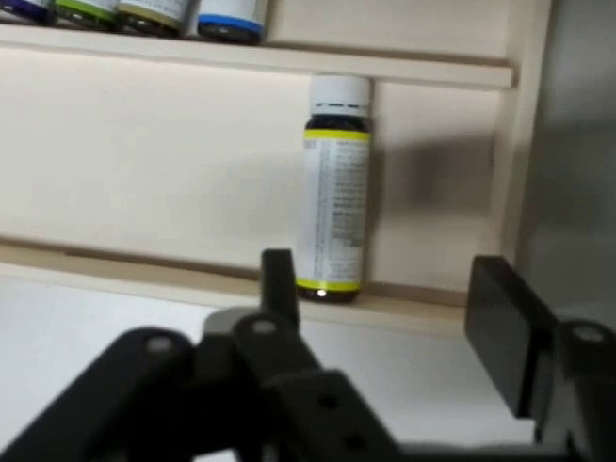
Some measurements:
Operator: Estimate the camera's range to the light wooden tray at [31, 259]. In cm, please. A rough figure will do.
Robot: 27 cm
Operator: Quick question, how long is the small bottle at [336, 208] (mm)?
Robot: 82 mm
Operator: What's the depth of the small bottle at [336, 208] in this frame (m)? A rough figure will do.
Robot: 0.25 m
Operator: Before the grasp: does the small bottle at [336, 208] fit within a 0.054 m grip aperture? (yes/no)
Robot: yes
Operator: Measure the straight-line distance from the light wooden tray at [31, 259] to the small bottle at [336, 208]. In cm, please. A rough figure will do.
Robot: 12 cm
